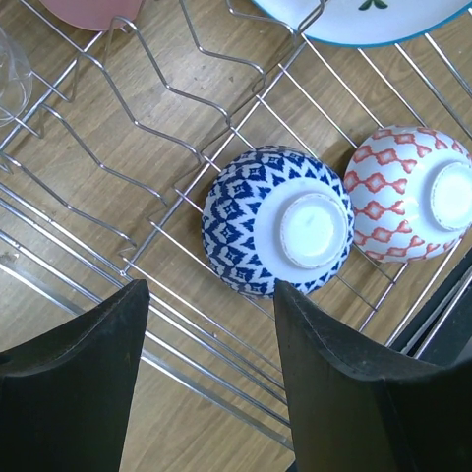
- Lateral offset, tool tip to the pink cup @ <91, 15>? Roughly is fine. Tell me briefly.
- Something like 3 in to the left.
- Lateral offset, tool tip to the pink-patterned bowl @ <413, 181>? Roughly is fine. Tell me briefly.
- Something like 5 in to the right.
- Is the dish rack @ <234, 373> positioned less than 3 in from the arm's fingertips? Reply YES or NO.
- NO
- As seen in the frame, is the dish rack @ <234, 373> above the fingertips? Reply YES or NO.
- NO.
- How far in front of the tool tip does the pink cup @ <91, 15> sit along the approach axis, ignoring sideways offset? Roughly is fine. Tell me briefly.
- Approx. 7 in.
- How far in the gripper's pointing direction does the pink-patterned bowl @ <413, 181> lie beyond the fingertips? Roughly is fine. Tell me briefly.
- Close to 5 in.
